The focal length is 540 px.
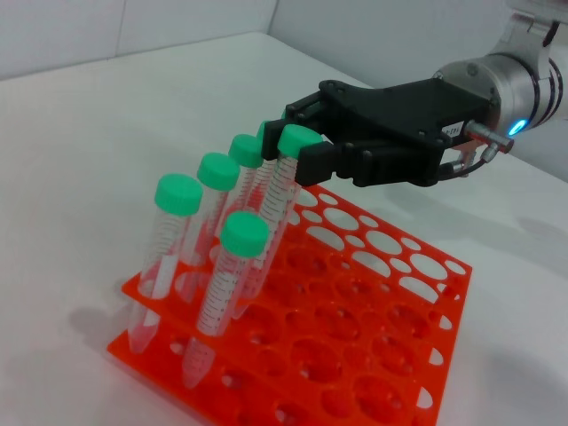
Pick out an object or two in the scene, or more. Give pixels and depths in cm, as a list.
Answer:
- test tube (282, 192): 28.9 cm

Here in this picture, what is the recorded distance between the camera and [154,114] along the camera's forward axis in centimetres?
56.0

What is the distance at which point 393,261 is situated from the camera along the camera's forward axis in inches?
16.08

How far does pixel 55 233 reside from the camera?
36.9cm

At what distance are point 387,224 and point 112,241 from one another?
213 millimetres

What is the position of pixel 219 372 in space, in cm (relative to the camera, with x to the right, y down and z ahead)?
(-3.3, 8.9, 30.6)

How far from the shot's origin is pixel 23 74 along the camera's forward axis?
0.53 metres

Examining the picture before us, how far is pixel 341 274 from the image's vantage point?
0.35m

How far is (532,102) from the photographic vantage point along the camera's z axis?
1.172ft

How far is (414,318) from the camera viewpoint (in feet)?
1.18

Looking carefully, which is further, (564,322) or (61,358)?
(564,322)

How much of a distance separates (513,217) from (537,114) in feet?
1.04

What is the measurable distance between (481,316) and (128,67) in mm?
460

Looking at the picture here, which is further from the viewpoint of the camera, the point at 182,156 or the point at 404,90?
the point at 182,156

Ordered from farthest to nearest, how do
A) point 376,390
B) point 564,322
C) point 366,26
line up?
point 366,26 → point 564,322 → point 376,390

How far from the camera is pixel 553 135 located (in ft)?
2.76

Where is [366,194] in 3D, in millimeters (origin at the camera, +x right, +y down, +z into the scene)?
(95, -22, 576)

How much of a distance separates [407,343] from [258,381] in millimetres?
110
